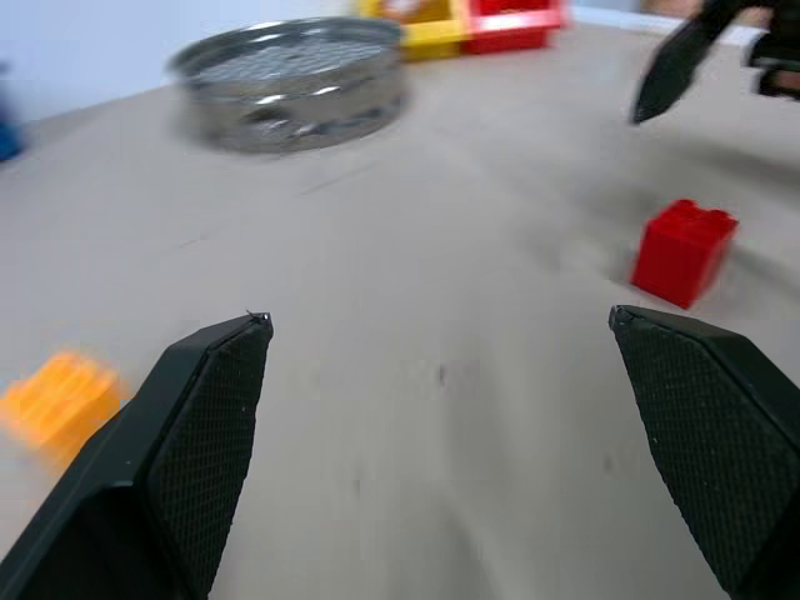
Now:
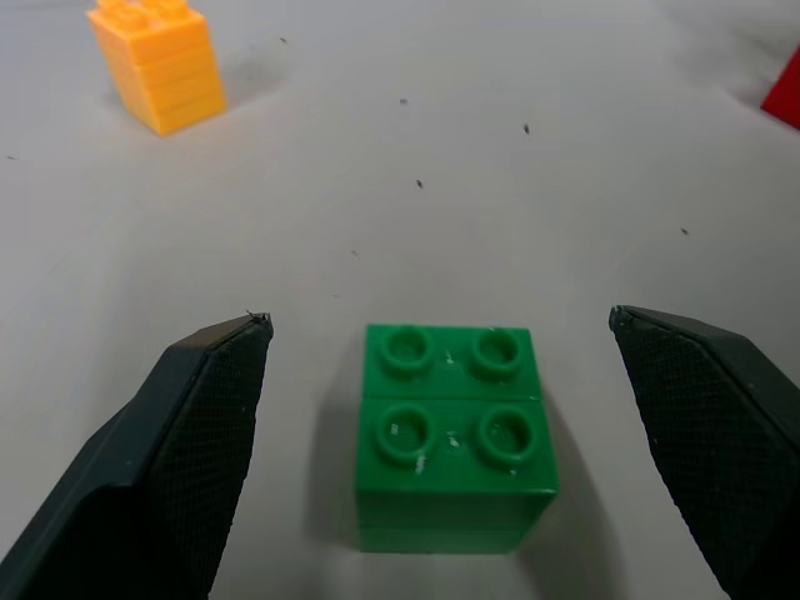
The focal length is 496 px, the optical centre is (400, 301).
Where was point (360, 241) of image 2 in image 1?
[298, 567]
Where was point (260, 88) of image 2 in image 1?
hidden
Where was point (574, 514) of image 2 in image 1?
out of view
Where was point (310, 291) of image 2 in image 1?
out of view
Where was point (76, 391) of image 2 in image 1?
out of view
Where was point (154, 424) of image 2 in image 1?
on the gripper
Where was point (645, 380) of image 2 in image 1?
on the gripper
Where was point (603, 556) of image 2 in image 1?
out of view
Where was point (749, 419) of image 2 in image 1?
on the gripper
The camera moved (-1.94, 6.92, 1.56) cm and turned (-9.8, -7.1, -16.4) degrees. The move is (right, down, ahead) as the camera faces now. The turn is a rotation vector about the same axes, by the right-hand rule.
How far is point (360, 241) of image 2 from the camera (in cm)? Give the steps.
Match in image 1: (298, 567)
Lens distortion: small
Without the rotation = (298, 567) rotated by (9.8, 7.1, 16.4) degrees = (312, 435)
Disparity in y = 435 - 241 = 194 px
Pixels from centre = 435 - 301 = 134 px
Depth = (focal length * move down - pixels from centre * move ahead) / disparity = (496 * 6.92 - 134 * 1.56) / 194 = (3432.32 - 209.04) / 194 = 3223.28 / 194 = 16.6 cm
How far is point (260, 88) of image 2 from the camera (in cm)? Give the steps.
Match in image 1: hidden, so can't triangulate
Estimated depth ≈ 23.4 cm
